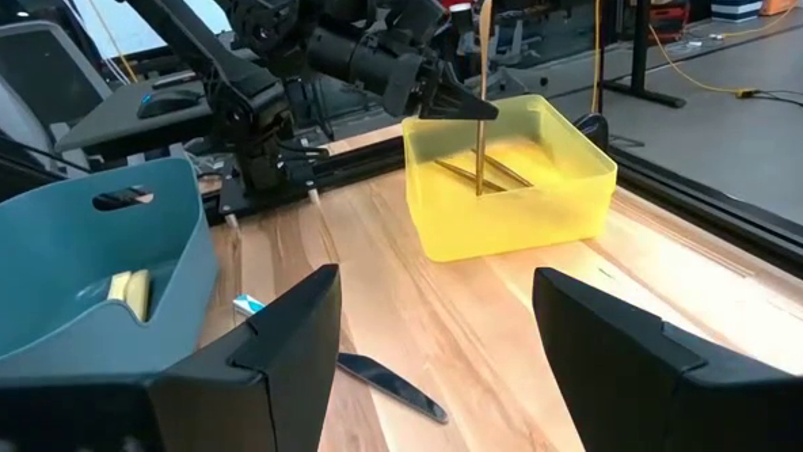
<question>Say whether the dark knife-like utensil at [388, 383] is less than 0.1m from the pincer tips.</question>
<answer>No</answer>
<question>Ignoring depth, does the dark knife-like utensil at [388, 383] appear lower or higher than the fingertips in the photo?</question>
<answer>Lower</answer>
